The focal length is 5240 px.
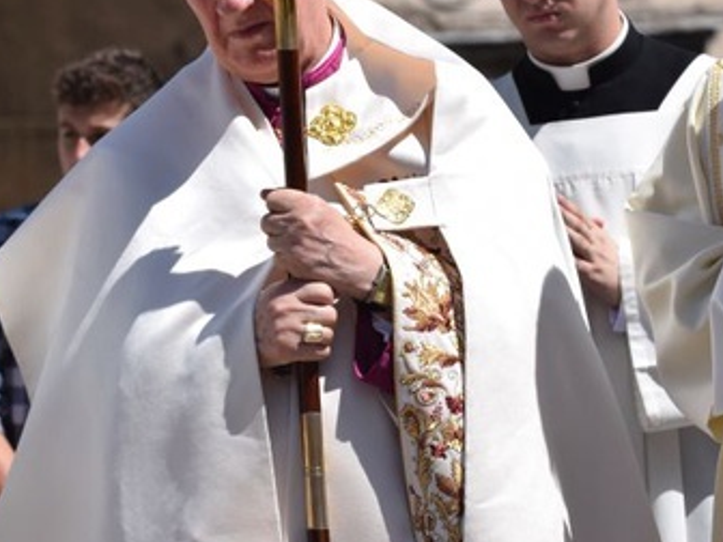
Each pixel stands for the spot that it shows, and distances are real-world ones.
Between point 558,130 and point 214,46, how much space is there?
1.95 m

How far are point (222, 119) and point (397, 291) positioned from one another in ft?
2.51

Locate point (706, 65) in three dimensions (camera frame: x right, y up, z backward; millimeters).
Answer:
(790, 470, -12003)

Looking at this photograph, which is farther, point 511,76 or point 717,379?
point 511,76

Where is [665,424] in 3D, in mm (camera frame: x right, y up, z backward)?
(650, -328, -11201)

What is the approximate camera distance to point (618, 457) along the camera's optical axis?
9.95 metres

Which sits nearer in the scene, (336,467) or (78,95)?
(336,467)

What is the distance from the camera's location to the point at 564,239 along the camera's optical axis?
402 inches

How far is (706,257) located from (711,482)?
161 cm

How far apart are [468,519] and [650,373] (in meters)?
1.79

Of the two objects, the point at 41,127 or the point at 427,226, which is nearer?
the point at 427,226

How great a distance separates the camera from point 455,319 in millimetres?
9664

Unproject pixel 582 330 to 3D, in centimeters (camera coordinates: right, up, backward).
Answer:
(42, -11, -998)

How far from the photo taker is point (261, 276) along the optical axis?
976 centimetres

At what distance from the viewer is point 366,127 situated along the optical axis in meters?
10.0

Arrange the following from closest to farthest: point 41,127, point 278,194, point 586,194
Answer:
point 278,194
point 586,194
point 41,127

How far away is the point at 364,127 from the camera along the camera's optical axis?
10.0 m

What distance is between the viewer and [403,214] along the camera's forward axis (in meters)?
9.83

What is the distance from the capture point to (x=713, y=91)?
10.2m

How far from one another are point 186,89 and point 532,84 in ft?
6.25

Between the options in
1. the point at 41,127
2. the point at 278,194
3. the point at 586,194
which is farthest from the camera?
the point at 41,127

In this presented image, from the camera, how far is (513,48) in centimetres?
3466

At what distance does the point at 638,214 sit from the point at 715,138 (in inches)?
10.3
